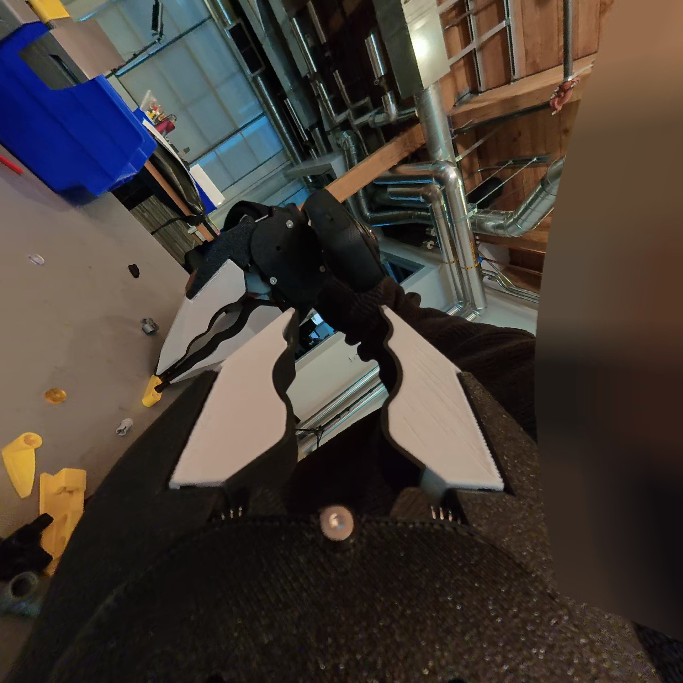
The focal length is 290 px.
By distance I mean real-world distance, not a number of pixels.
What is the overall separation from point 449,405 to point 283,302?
183mm

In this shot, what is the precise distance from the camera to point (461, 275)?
3086 mm

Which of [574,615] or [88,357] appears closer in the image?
[574,615]

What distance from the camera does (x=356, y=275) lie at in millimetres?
166

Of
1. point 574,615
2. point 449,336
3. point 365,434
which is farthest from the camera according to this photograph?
point 449,336

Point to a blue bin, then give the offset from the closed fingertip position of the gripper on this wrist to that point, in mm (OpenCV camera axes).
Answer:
(66, 122), offset (-248, -183, 106)

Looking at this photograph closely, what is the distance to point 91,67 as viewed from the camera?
0.615ft

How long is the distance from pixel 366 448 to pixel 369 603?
10.95 inches

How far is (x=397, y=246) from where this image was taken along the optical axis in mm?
4127

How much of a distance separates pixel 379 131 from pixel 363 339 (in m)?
4.05

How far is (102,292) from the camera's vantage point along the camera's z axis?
0.785 ft

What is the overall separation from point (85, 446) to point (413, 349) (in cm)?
16.2

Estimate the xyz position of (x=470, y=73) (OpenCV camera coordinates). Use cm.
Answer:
(120.7, -250.5, 268.2)

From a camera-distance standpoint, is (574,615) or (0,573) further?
(0,573)

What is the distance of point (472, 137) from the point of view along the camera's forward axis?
2919 millimetres

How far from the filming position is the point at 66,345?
170 millimetres

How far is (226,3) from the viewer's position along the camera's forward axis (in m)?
4.05

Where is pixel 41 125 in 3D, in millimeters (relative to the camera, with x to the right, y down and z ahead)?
(-267, -193, 255)
